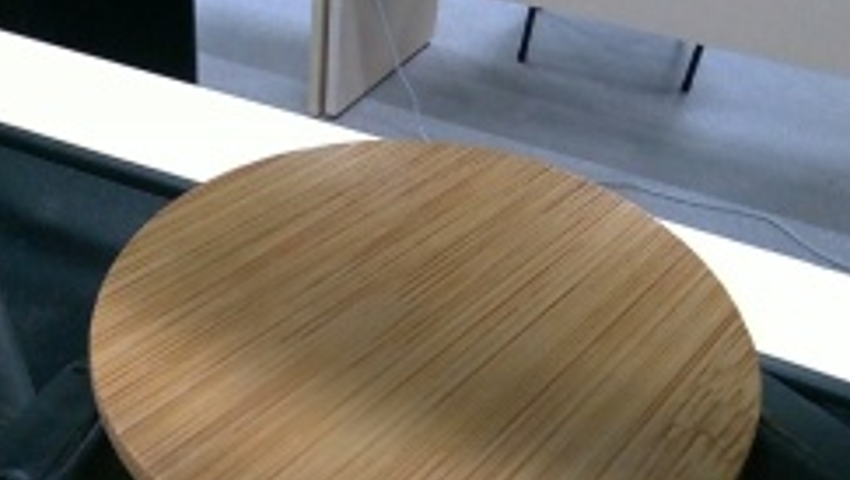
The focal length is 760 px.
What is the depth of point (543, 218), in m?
0.080
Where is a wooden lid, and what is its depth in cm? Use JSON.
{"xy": [428, 369], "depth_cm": 6.5}
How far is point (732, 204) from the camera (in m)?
1.566
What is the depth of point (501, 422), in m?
0.062
